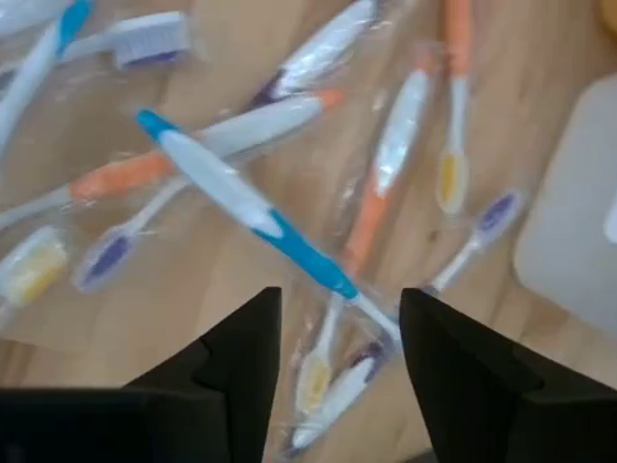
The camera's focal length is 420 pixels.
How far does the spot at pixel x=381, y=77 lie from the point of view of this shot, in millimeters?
Approximately 194 mm.

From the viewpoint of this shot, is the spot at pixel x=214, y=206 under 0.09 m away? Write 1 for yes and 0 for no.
0

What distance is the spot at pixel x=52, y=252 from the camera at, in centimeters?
I'd say 16.2 cm.

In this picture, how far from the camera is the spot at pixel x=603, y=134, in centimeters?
Looks like 19.4 cm.

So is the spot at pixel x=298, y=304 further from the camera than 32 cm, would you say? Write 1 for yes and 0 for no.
0

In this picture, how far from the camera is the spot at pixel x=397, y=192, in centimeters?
About 20.9 cm from the camera.

